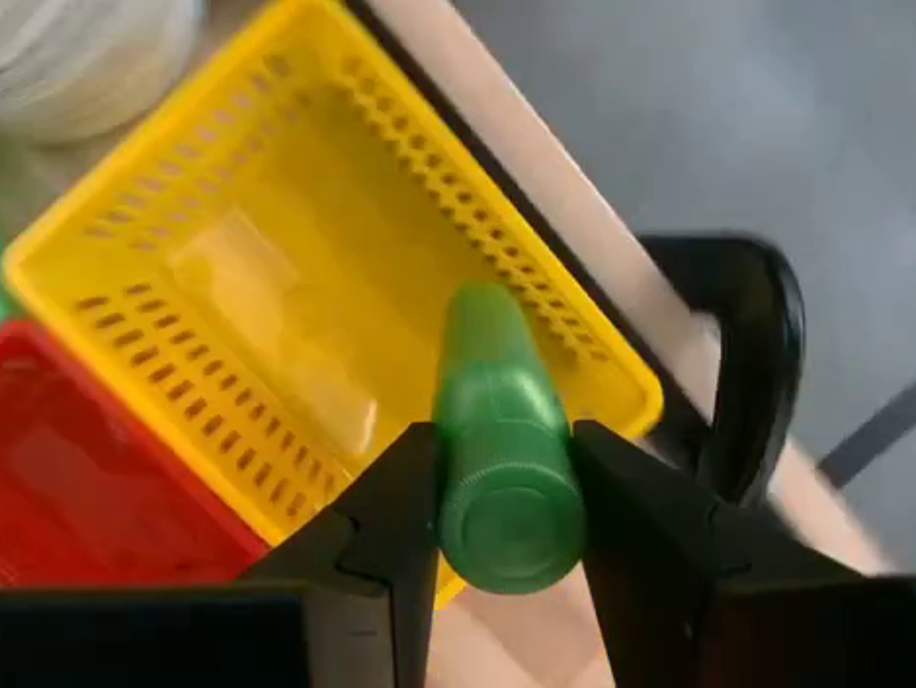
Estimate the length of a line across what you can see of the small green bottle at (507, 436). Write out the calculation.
True size ~ 1.9 cm
Endpoints: (443, 440), (566, 434)
Size in the image = sqrt((566 - 443)**2 + (440 - 434)**2) = 123 px
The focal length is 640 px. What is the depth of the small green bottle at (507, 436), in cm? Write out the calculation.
Depth = focal length * true size / size in the image = 640 * 1.9 / 123 = 9.9 cm
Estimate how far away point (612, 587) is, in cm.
8.2
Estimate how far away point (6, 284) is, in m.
0.17
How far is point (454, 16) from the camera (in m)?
0.21
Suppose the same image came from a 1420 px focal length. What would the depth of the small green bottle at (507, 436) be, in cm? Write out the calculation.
Depth = focal length * true size / size in the image = 1420 * 1.9 / 123 = 21.9 cm
